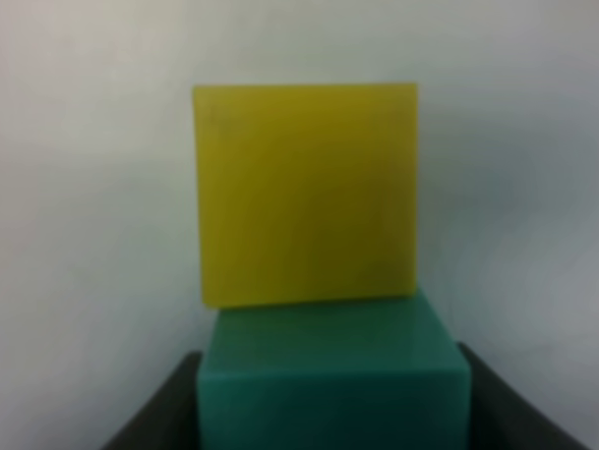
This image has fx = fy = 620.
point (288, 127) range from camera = 113mm
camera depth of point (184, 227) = 146mm
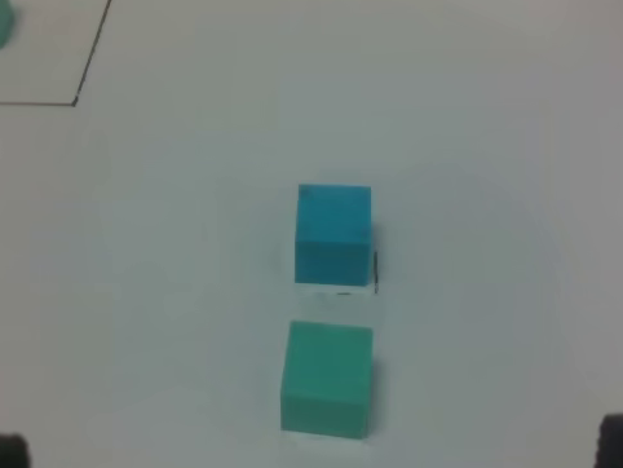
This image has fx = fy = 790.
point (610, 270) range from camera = 453mm
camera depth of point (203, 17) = 598mm
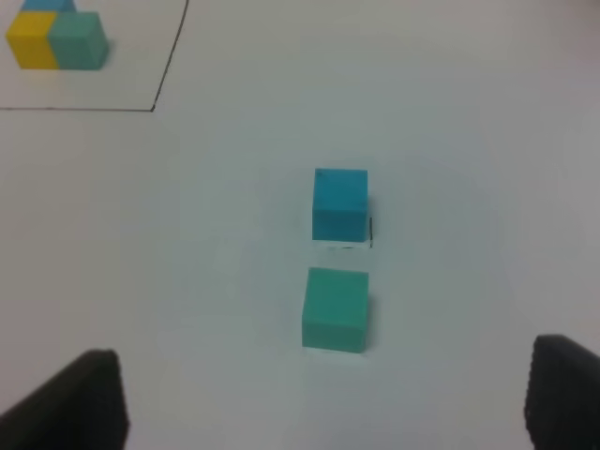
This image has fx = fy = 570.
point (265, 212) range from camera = 460mm
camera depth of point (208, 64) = 577mm
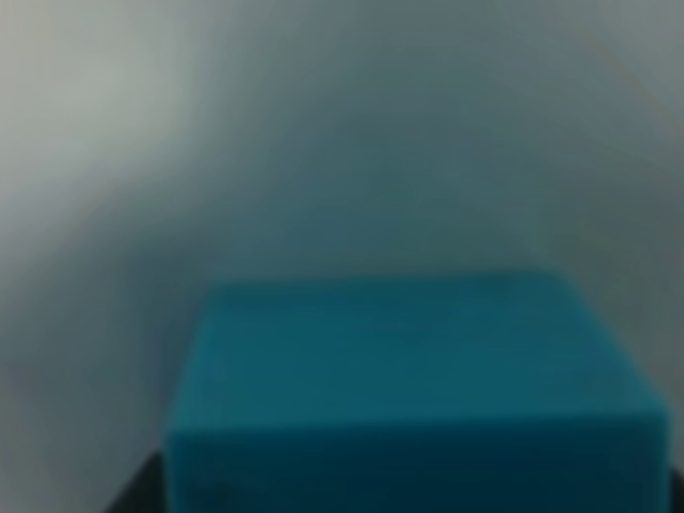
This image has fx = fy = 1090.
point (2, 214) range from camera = 117mm
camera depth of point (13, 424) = 124mm
